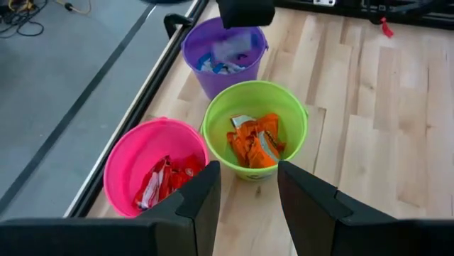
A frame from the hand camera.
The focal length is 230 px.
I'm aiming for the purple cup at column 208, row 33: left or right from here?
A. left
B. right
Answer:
A
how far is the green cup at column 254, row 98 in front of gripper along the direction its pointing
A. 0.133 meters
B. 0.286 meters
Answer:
B
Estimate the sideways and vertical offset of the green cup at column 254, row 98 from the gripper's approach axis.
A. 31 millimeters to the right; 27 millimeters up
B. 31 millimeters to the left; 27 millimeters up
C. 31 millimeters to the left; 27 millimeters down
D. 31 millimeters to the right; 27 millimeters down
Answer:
D
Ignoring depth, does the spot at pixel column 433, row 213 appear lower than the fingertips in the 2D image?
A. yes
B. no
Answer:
A
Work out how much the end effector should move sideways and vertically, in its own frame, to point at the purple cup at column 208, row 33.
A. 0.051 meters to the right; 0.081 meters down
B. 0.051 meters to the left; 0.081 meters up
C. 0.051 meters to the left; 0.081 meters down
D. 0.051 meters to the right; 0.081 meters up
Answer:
B
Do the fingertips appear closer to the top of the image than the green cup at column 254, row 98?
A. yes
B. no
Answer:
B
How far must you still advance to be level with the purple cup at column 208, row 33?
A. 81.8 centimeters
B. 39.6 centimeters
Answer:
B
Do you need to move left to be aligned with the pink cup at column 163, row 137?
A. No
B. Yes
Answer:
B
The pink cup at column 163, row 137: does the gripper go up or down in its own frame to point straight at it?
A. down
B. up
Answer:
A
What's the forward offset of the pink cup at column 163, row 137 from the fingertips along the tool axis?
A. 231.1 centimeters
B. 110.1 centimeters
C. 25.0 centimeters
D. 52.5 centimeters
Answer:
C
